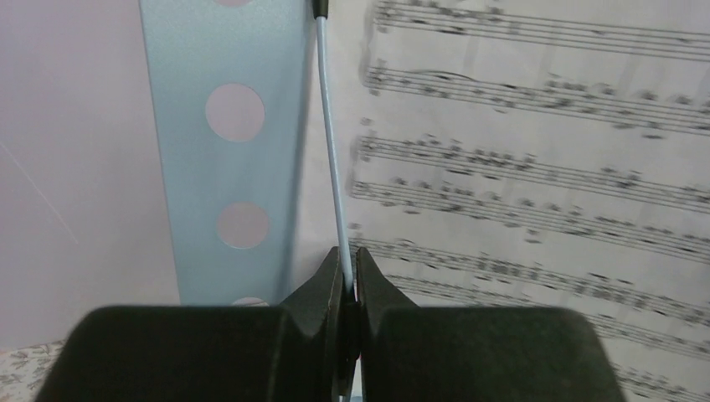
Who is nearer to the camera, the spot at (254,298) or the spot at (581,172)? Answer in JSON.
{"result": "spot at (581,172)"}
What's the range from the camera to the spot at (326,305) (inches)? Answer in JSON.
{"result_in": 3.3}
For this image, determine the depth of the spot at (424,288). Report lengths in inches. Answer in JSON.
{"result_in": 5.9}
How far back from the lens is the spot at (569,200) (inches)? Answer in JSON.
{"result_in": 5.0}
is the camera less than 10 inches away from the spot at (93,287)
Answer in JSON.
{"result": false}
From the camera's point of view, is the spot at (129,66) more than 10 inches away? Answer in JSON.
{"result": true}
